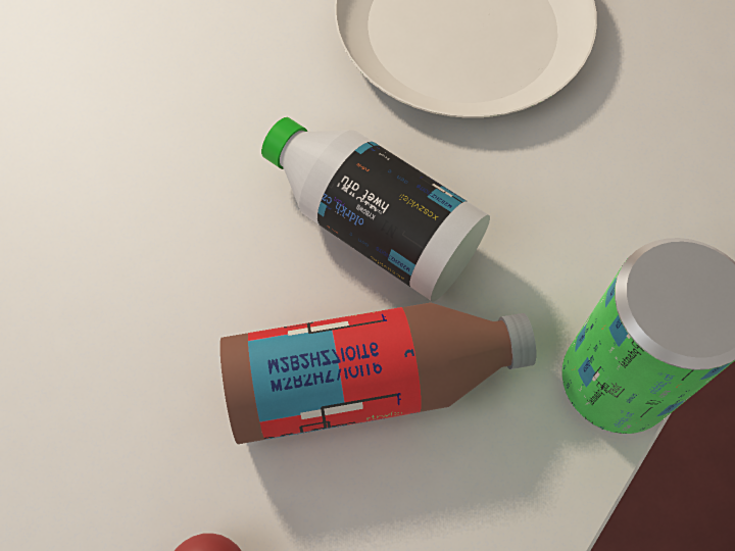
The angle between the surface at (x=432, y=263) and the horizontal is 47°.
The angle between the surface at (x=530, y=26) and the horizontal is 0°.
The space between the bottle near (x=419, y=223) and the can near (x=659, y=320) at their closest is 3.1 inches.
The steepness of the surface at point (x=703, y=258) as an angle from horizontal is 0°.
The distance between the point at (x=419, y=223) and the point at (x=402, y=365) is 3.3 inches.
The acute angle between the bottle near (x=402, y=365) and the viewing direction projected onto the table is 79°.
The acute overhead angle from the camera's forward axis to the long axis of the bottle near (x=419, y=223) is 54°.
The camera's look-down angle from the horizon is 65°.
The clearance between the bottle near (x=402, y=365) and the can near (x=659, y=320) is 0.8 inches.
